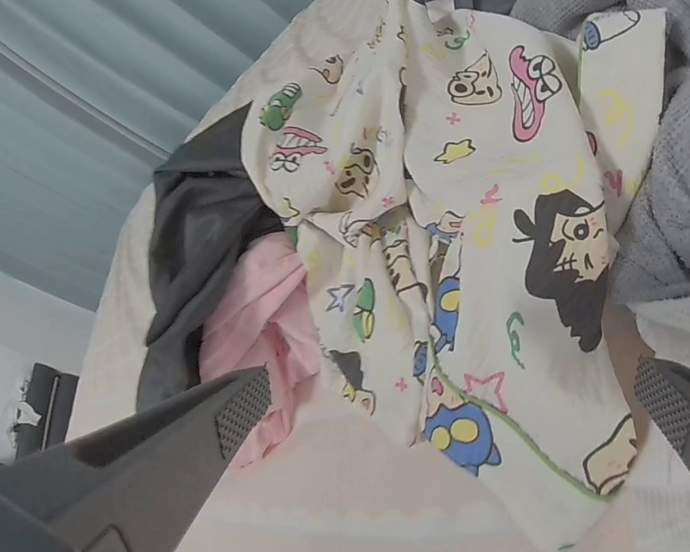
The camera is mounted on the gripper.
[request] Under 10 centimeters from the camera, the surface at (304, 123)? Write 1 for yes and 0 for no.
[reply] 0
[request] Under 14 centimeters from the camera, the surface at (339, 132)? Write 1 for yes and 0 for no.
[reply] 0
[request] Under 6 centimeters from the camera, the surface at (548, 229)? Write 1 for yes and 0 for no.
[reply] 0
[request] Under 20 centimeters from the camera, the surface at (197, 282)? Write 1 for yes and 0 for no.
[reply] 0
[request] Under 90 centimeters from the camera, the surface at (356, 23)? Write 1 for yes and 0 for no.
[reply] 1
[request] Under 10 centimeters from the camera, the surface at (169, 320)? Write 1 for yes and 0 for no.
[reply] 0
